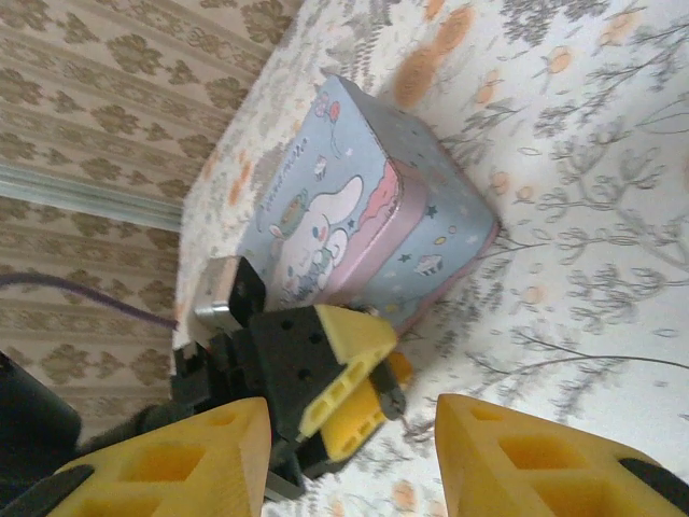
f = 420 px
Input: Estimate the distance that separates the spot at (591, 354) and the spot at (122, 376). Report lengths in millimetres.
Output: roughly 782 millimetres
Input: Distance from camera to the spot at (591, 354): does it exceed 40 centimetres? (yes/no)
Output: no
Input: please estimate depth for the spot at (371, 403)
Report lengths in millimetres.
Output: Its depth is about 217 millimetres.
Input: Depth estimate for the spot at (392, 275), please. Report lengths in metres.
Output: The camera is 0.219 metres from the spot at (392, 275).
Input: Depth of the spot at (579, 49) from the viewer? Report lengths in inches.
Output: I'd estimate 8.3 inches.
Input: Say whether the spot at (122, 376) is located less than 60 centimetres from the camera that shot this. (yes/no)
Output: no
